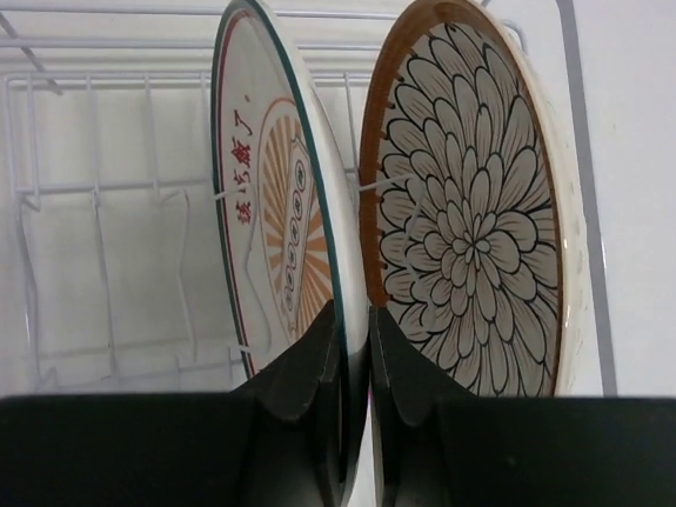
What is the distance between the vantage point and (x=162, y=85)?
0.964 feet

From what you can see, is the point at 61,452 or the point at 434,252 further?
the point at 434,252

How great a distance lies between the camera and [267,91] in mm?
181

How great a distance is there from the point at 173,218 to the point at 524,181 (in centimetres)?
21.2

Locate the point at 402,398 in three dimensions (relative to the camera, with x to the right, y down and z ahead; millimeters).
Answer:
(11, 24, 76)

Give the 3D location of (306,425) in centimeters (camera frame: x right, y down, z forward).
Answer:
(-0.4, 2.3, 6.2)

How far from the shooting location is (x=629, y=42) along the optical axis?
37.3cm

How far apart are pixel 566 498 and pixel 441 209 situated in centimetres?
20.7

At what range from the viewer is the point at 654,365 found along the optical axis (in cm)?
36.4

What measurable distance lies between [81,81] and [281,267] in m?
0.187

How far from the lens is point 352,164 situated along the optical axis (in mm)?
315

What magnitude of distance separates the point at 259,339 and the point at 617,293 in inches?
11.39

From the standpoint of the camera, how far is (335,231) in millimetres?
112

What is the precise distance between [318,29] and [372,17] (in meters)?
0.041

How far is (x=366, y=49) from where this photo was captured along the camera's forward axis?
0.322m

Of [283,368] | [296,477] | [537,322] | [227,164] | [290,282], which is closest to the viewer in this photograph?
[296,477]

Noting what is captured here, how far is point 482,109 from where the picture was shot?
18.4 centimetres

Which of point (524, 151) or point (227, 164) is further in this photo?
point (227, 164)

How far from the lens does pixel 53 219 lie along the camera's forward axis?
278 millimetres

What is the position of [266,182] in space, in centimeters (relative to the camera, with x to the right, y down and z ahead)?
(-3.1, -3.1, 20.6)

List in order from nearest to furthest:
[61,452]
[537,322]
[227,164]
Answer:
[61,452], [537,322], [227,164]

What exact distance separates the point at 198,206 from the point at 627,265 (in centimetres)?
33.2

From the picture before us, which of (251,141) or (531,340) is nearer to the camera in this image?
(531,340)
